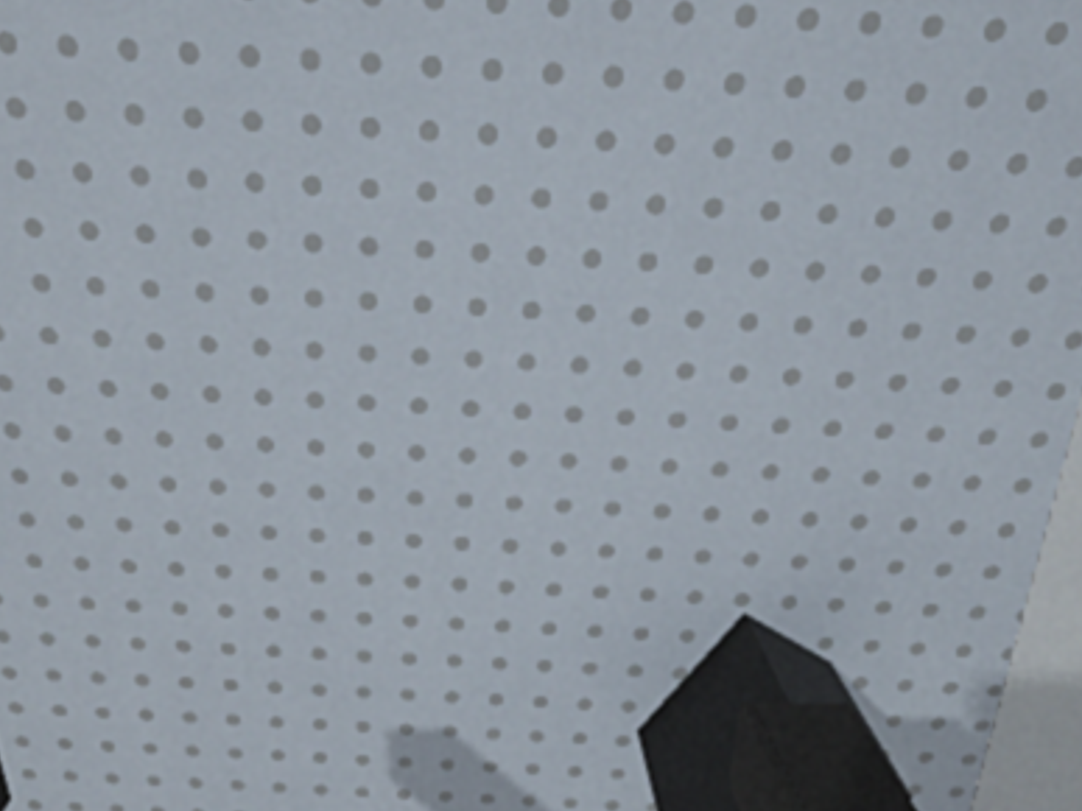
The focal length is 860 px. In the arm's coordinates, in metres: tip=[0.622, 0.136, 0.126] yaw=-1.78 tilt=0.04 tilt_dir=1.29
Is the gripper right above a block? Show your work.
Block: pixel (705, 745)
Where the gripper would land: (404, 518)
Offset right in the image ≈ 0.059 m
Offset up in the image ≈ -0.040 m
Image right, in the arm's axes = (cos(yaw), sin(yaw)) = (cos(-1.78), sin(-1.78)) = (-0.208, -0.978)
Image up, in the arm's axes = (-sin(yaw), cos(yaw)) = (0.978, -0.208)
Move = offset right * image right + offset up * image up = 0.059 * (-0.208, -0.978) + (-0.040) * (0.978, -0.208) = (-0.051, -0.049) m
Goal = tip + move = (0.622, 0.136) + (-0.051, -0.049) = (0.571, 0.087) m
Length of the move = sqrt((-0.051)^2 + (-0.049)^2) = 0.071 m
Lined up (within 0.02 m)? 0.071 >= 0.02, so no
